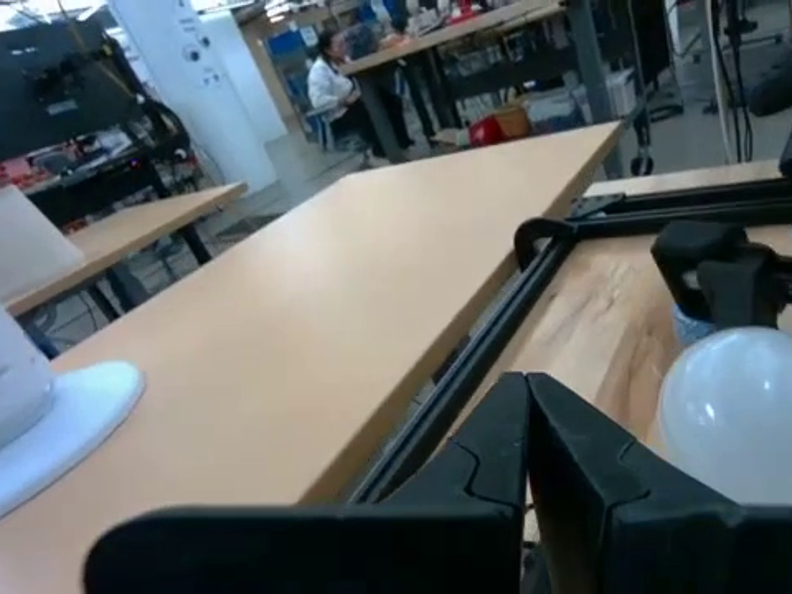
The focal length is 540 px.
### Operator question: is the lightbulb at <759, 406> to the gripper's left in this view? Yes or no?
No.

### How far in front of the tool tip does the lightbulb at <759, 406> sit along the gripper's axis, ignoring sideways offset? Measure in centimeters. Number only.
3.3

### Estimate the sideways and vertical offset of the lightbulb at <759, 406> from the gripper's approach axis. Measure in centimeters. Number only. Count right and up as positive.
6.9, -2.2

